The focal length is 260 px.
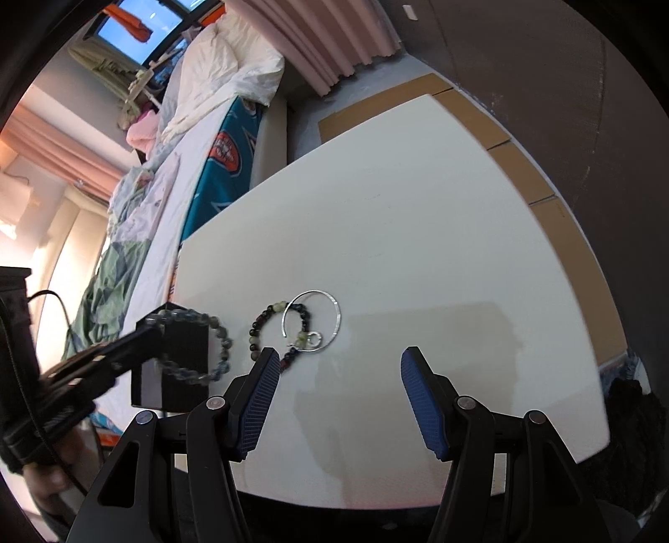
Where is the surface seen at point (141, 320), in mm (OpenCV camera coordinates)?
(-252, 43, 258)

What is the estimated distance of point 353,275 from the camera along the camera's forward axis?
0.646ft

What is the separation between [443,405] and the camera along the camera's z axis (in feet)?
0.239

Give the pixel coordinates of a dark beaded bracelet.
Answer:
[276, 330]

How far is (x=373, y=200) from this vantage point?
8.35 inches

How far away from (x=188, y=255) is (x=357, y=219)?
11.69 inches

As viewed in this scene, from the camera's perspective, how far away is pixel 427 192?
18.6cm

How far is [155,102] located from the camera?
115.3cm

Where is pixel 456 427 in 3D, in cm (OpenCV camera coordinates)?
(3.7, 4.4, 6.6)

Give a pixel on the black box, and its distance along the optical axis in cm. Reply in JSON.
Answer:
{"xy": [188, 344], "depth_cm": 23.6}

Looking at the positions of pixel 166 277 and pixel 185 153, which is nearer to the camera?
pixel 166 277

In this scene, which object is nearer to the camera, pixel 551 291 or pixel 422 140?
pixel 551 291

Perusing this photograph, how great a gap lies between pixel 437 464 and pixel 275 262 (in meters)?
0.218

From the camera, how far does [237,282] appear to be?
0.883ft

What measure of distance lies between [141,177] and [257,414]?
4.177 ft

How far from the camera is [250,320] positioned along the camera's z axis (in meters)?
0.239

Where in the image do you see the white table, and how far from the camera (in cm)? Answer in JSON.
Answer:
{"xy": [418, 209], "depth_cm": 18.6}

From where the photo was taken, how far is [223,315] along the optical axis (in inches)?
10.31

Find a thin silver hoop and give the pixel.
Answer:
[312, 320]

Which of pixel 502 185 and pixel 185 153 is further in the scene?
pixel 185 153

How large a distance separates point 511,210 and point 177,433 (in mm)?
218
